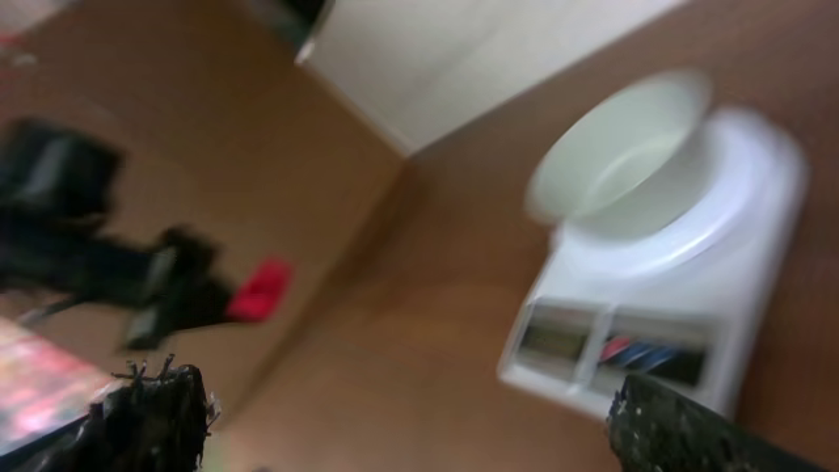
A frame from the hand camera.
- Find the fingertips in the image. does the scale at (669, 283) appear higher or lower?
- Higher.
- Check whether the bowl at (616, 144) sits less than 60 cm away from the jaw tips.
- Yes.
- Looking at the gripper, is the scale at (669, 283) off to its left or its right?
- Right.
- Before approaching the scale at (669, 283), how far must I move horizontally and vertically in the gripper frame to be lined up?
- 14.8 cm right; 5.8 cm down.
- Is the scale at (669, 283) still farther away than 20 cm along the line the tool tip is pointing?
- No.
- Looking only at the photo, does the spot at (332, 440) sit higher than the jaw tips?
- No.
